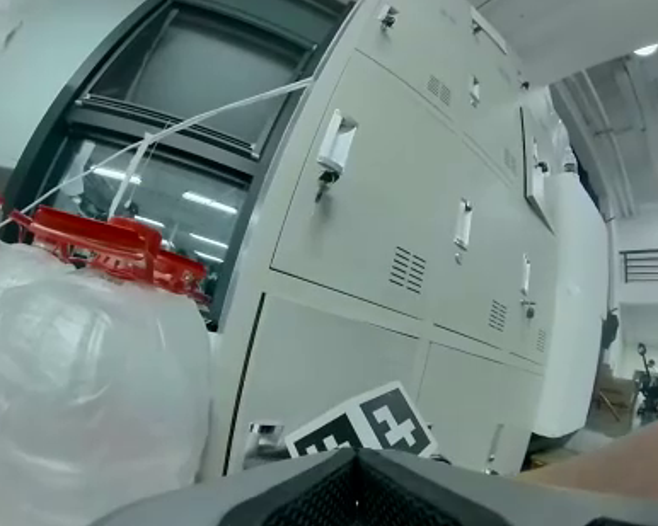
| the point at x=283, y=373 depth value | 11.7 inches. |
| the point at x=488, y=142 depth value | 23.4 inches. |
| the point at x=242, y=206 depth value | 41.7 inches. |
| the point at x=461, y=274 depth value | 18.4 inches. |
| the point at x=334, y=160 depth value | 15.1 inches. |
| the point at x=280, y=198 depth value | 13.3 inches. |
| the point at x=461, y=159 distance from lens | 20.6 inches. |
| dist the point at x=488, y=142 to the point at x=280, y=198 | 23.0 inches. |
